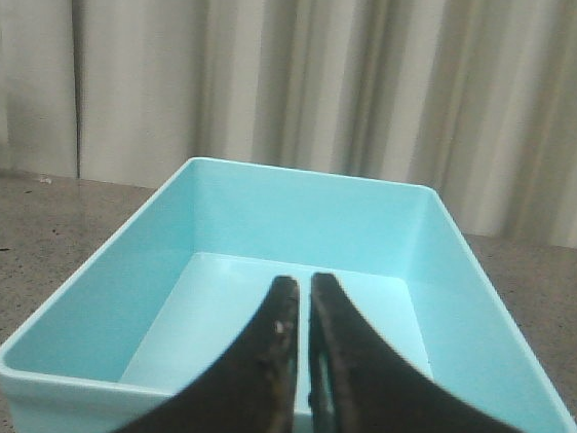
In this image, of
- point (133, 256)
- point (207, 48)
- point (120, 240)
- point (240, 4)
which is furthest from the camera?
point (207, 48)

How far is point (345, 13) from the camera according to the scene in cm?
59.3

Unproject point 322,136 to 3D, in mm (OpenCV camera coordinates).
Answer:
(45, -105, 657)

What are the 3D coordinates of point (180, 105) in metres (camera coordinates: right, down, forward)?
(-0.139, -0.143, 0.649)

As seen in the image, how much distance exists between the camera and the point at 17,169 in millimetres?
699

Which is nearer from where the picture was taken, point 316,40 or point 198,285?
point 198,285

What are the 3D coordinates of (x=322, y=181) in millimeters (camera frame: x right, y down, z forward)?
(34, -35, 499)

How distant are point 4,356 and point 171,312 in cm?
21.4

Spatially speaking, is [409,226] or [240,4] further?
[240,4]

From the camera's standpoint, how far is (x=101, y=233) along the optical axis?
560mm

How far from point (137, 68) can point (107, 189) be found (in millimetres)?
163

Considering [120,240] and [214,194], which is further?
[214,194]

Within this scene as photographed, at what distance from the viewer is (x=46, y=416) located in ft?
0.719

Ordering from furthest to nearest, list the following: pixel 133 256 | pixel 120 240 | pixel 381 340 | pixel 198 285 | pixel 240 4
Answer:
pixel 240 4 > pixel 198 285 > pixel 133 256 > pixel 120 240 > pixel 381 340

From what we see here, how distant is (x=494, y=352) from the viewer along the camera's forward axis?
292 mm

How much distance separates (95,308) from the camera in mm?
304

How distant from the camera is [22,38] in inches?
24.55

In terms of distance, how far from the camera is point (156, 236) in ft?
1.328

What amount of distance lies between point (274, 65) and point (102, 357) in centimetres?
43.0

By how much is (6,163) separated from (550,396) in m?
0.699

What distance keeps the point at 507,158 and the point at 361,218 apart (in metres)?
0.259

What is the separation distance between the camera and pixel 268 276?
0.505 m

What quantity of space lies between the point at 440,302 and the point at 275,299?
1.086 ft
